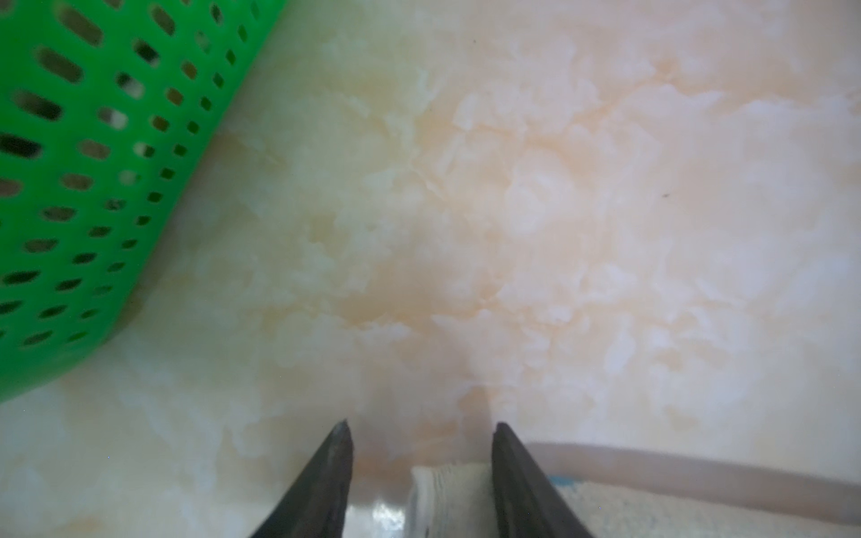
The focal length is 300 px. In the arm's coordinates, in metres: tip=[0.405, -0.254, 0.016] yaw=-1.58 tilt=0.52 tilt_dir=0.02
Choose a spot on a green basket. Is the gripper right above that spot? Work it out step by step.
Green basket: pixel (121, 75)
Going straight down, the gripper lands at: (418, 430)
Error right in the picture ~ -0.061 m
Error up in the picture ~ 0.086 m
Picture right, in the arm's axes = (cos(yaw), sin(yaw)) = (cos(-1.58), sin(-1.58)) = (-0.009, -1.000)
Picture up, in the arm's axes = (-sin(yaw), cos(yaw)) = (1.000, -0.009)
Move = error right * picture right + error up * picture up = -0.061 * (-0.009, -1.000) + 0.086 * (1.000, -0.009) = (0.087, 0.060) m
Target = tip + move = (0.405, -0.254) + (0.087, 0.060) = (0.492, -0.194) m
Distance to move = sqrt(0.087**2 + 0.060**2) = 0.106 m
Lined up (within 0.02 m)? 0.106 >= 0.02, so no
